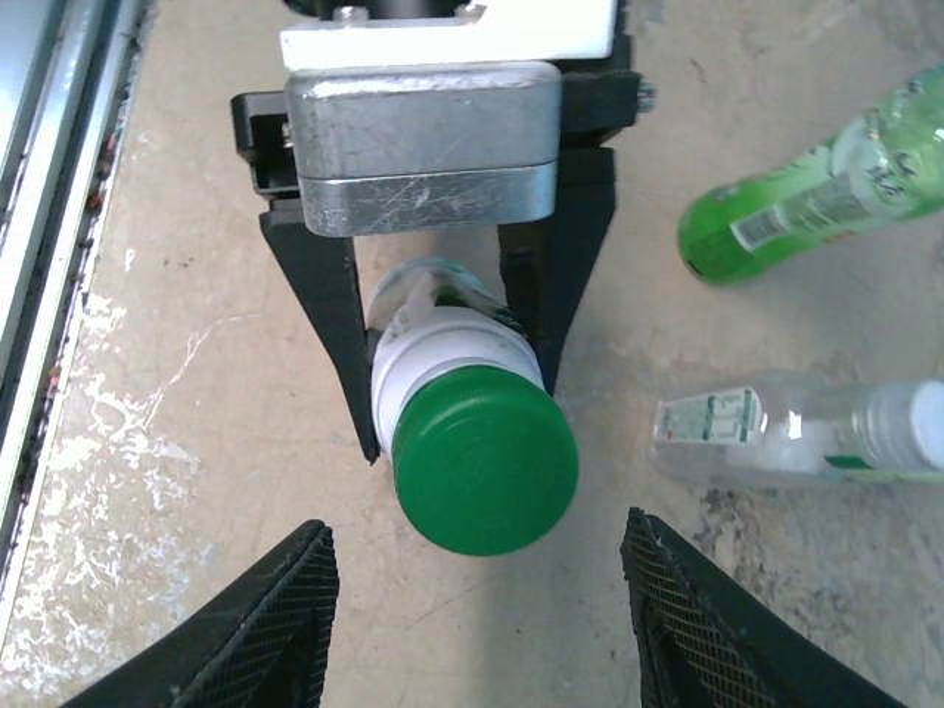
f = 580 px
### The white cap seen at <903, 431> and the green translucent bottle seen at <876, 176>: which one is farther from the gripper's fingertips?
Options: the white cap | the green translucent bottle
the green translucent bottle

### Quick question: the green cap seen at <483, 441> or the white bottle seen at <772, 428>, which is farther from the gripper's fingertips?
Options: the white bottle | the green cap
the white bottle

